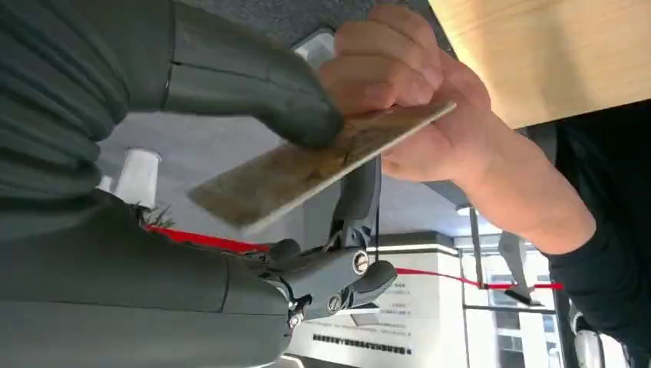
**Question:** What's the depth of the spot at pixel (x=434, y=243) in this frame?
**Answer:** ~16 feet

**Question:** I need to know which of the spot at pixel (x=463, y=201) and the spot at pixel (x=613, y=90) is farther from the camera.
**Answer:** the spot at pixel (x=463, y=201)

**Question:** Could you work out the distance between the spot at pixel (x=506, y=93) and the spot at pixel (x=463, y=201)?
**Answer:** ~11 feet

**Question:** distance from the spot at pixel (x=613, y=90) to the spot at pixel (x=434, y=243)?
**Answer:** ~15 feet

